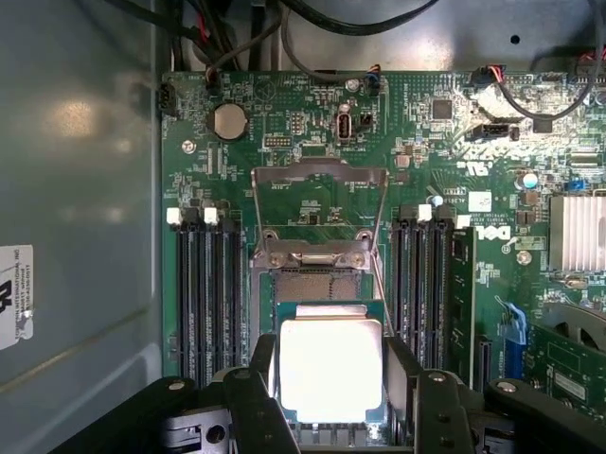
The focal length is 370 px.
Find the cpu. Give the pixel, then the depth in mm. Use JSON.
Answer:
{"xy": [330, 367], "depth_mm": 135}

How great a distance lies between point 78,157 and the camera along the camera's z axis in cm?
14.3

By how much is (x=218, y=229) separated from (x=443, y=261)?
0.424ft

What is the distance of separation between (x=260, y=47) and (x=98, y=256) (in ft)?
0.52

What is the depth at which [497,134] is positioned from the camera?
0.21 metres

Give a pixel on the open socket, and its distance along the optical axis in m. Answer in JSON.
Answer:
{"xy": [321, 282], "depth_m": 0.214}

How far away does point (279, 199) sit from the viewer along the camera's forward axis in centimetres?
21.9

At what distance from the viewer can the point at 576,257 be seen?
0.20 metres

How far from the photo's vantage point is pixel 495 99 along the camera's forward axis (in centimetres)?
21.4

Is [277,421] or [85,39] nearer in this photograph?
[277,421]

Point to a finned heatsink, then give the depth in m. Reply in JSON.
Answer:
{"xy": [579, 232], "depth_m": 0.205}

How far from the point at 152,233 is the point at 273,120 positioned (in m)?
0.10

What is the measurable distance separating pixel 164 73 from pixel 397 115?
139 mm

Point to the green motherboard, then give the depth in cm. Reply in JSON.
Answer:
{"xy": [284, 132], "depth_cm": 21.8}

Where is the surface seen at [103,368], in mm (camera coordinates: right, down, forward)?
(-88, 61, 163)

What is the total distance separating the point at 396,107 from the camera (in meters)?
0.22

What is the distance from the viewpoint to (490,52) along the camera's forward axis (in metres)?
0.23

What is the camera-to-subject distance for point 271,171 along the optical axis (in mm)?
166

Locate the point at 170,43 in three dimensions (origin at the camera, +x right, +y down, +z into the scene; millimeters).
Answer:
(-80, -115, 225)

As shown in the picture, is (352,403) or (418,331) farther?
(418,331)

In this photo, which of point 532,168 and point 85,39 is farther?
point 532,168
